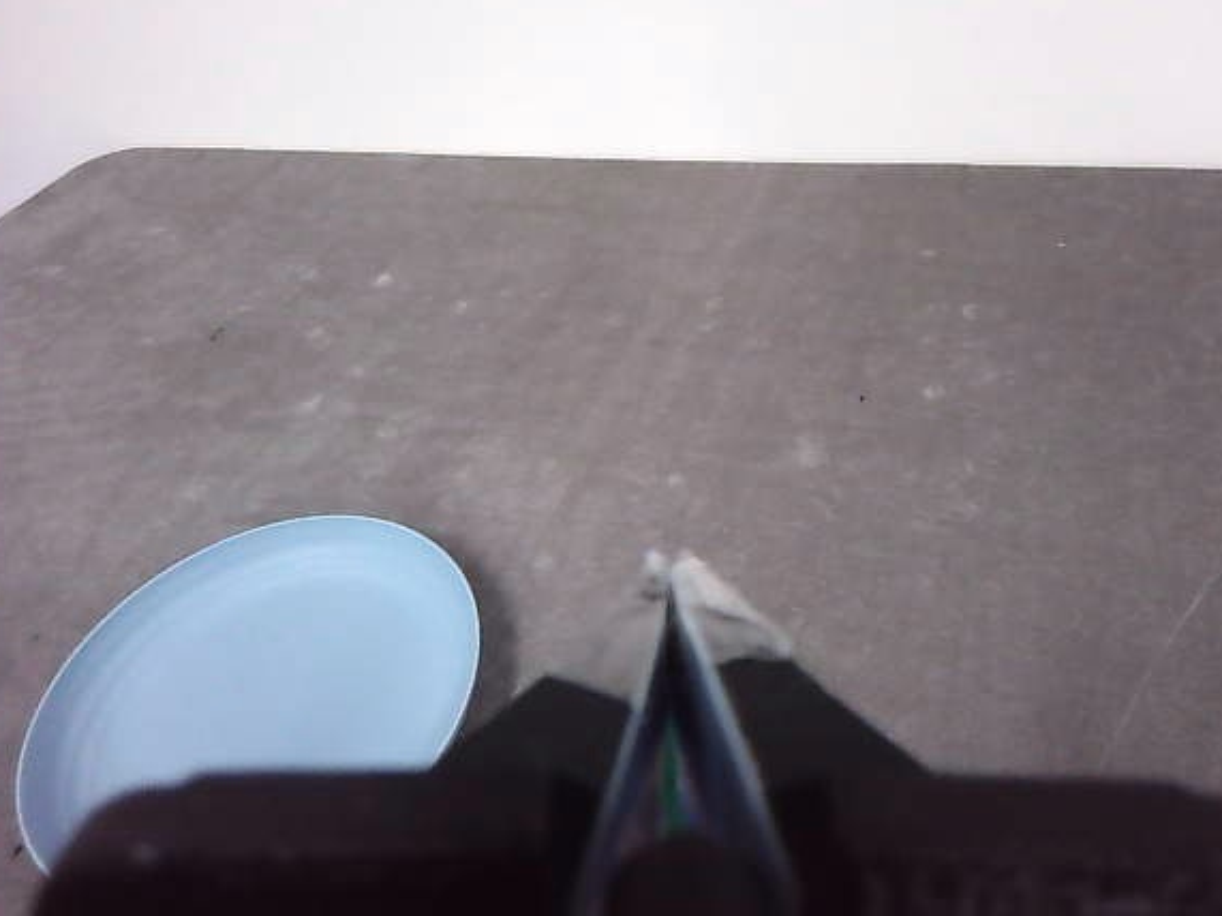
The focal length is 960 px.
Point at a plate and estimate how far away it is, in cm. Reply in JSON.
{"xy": [260, 670], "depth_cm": 46.1}
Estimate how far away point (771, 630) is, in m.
0.450
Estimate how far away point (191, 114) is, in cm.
94.7
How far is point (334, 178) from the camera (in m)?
0.881
